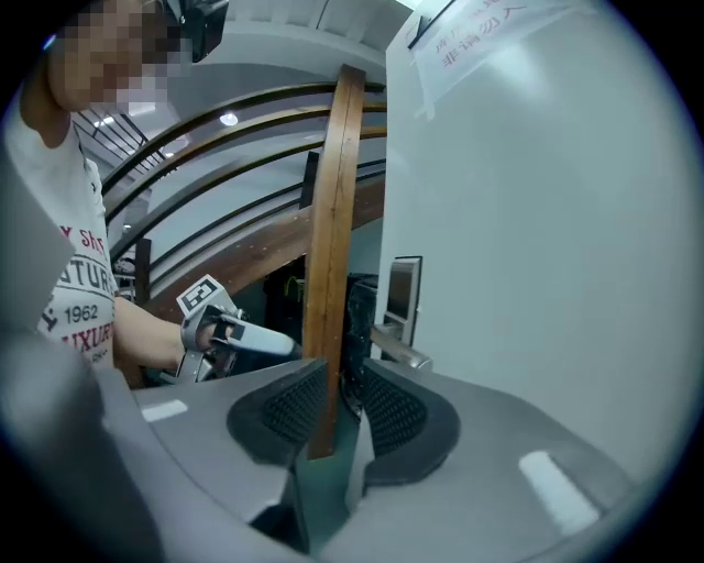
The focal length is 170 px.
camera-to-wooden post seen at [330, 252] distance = 644 mm
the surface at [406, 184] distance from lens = 281 mm
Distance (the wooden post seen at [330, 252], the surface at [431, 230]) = 465 mm
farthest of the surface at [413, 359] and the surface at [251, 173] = the surface at [251, 173]
